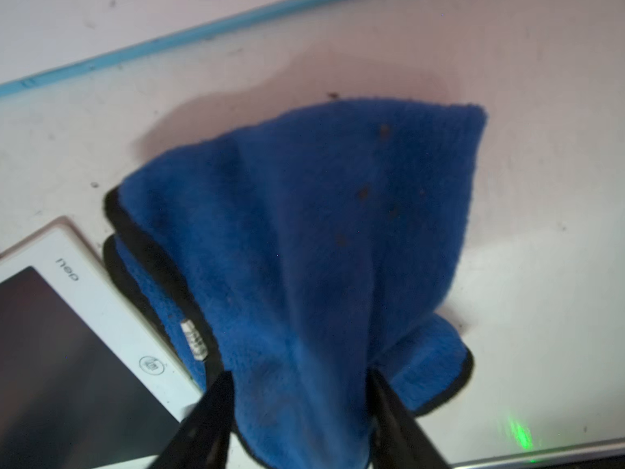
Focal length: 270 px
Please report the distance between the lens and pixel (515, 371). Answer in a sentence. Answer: Pixel (515, 371) sits 5.7 in from the camera.
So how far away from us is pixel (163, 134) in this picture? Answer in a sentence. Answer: Along the camera's viewing axis, pixel (163, 134) is 3.9 in out.
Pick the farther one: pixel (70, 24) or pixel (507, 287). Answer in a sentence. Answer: Of pixel (70, 24) and pixel (507, 287), the one with the larger depth is pixel (507, 287).
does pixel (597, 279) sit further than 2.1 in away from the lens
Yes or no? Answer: Yes.
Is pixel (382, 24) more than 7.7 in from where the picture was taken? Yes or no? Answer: No.
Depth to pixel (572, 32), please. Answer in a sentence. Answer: Pixel (572, 32) appears at a camera distance of 3.2 in.
